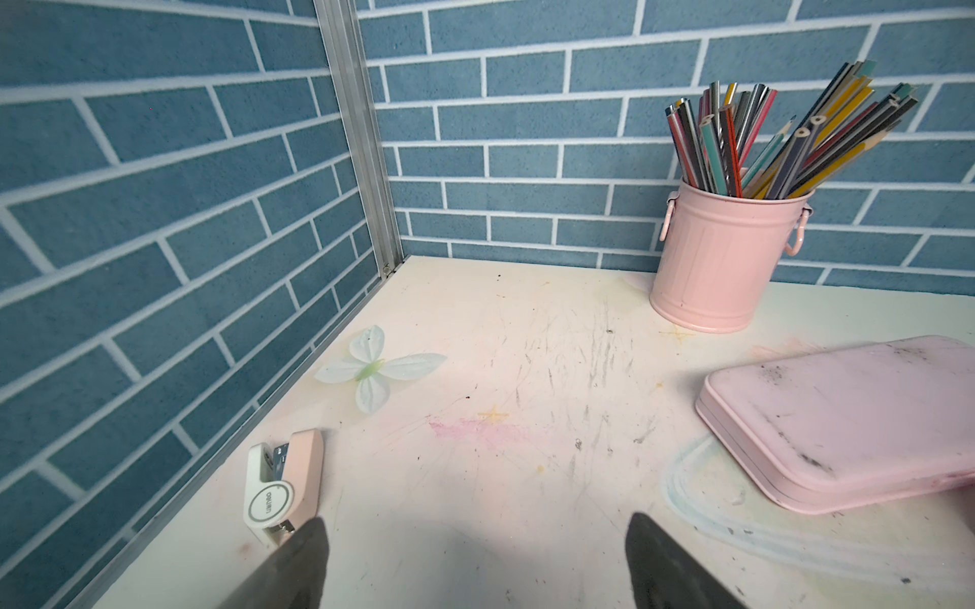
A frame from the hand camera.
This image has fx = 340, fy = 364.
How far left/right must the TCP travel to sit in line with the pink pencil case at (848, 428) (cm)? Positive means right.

22.7

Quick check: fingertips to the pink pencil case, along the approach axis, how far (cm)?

9.6

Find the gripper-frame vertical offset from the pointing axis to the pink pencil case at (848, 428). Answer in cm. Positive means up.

-5.1

